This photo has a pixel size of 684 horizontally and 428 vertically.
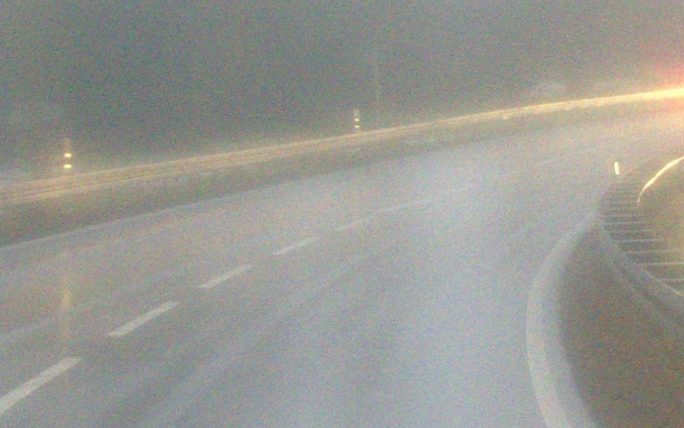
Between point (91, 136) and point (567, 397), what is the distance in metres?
23.7

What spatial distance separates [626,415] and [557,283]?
1875 millimetres

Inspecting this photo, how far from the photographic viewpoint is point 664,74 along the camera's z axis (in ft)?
49.0

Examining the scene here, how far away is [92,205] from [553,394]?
2328 cm

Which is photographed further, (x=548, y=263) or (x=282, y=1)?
(x=282, y=1)

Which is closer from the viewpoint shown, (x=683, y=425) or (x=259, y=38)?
(x=683, y=425)

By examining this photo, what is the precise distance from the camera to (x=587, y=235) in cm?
1495

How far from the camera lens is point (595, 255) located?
15.0 metres

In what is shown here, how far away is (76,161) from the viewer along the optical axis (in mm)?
40209

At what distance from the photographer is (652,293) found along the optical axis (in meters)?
15.0

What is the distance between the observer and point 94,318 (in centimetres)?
4035

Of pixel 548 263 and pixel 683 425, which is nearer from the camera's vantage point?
pixel 548 263

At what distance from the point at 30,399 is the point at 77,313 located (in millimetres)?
24373

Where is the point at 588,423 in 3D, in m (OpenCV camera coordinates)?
(1.42, 1.20, 15.56)

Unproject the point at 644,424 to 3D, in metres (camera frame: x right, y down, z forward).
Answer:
(1.72, 1.19, 15.33)

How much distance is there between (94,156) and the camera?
132ft

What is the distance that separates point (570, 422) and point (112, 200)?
25026 mm

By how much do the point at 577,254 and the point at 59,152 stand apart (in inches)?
1026

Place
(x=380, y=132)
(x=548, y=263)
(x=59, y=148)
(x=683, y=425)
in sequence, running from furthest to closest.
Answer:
(x=380, y=132) > (x=59, y=148) > (x=683, y=425) > (x=548, y=263)

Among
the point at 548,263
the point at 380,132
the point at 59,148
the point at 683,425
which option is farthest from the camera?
the point at 380,132

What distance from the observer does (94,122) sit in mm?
40236

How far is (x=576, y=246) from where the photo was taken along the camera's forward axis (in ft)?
49.2

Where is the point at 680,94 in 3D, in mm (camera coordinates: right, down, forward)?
(1880, -660, 14957)
